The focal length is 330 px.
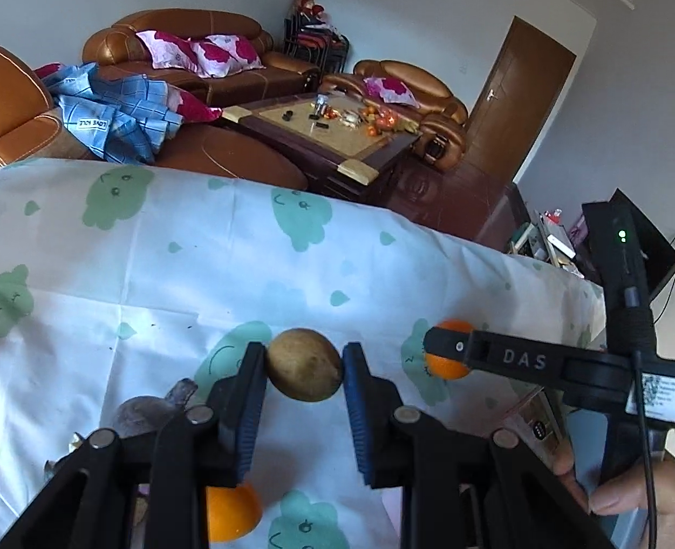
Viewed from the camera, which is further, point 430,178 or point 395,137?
point 430,178

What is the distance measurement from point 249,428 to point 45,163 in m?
0.27

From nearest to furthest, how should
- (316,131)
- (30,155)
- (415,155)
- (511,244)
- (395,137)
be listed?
(30,155) < (316,131) < (395,137) < (511,244) < (415,155)

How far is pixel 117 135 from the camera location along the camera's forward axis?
0.71 meters

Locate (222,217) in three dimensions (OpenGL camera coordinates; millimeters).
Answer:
(-77, 39, -210)

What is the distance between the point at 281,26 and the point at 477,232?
330.2 cm

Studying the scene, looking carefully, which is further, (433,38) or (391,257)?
(433,38)

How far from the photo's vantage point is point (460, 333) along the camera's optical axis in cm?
18.8

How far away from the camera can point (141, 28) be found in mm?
1499

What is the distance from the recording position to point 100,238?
0.17 metres

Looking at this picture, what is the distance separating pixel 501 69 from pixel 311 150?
342.1 cm

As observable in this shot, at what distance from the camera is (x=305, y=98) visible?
1.87 metres

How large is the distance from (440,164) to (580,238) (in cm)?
162.1

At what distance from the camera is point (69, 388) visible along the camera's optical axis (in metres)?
0.14

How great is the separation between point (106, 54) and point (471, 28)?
3774 mm

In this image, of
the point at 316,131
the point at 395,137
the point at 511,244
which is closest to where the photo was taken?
the point at 316,131

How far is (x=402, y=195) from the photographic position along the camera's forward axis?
260.6 centimetres

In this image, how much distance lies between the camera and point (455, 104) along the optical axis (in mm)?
3205

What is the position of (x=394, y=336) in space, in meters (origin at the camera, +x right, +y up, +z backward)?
(0.045, -0.048, -0.253)

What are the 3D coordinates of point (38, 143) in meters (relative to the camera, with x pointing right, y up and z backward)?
(-0.767, 0.343, -0.538)

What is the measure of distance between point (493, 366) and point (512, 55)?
4395 mm

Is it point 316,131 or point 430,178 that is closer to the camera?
point 316,131

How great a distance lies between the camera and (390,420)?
2.94 inches
